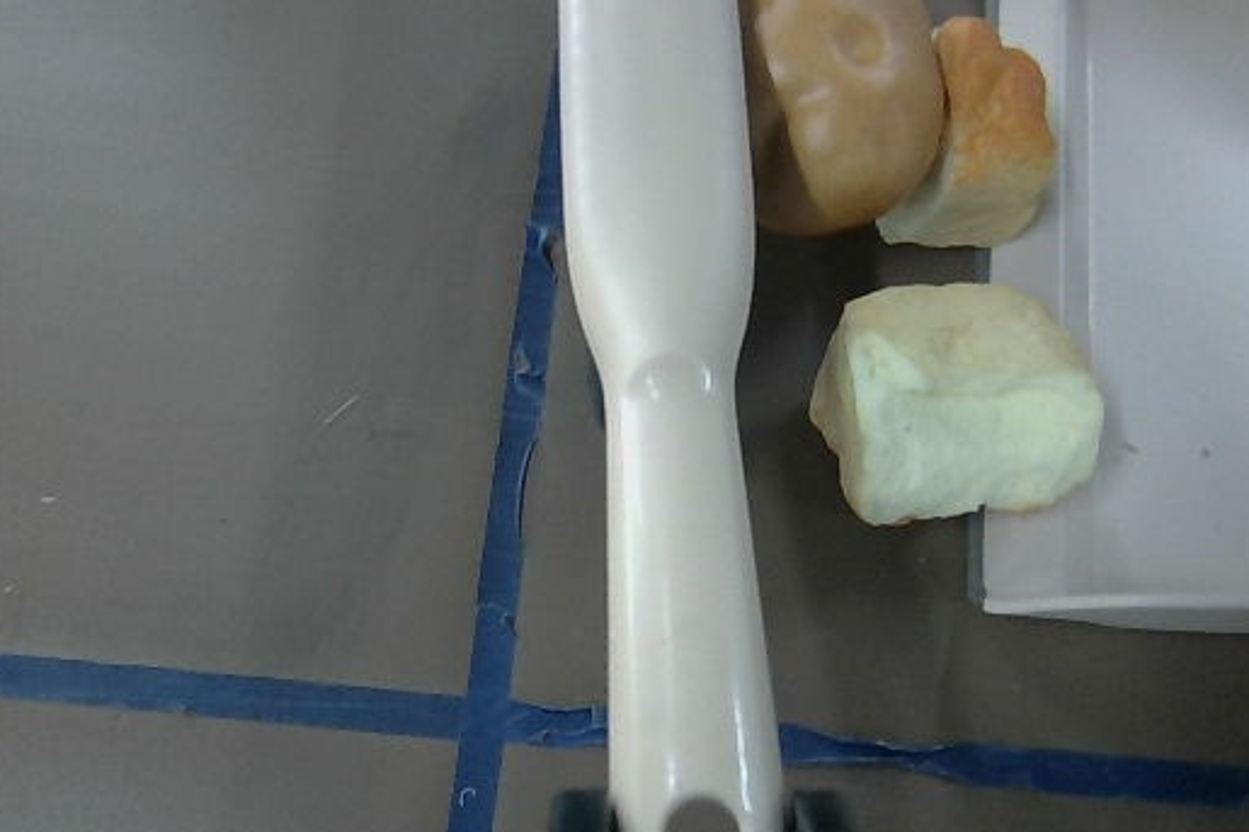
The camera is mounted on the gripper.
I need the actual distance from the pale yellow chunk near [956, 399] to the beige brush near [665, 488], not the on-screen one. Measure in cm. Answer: 10.1 centimeters
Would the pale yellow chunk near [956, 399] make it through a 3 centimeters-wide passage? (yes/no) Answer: No
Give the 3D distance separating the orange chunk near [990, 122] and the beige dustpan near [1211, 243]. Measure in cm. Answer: 8.5 centimeters
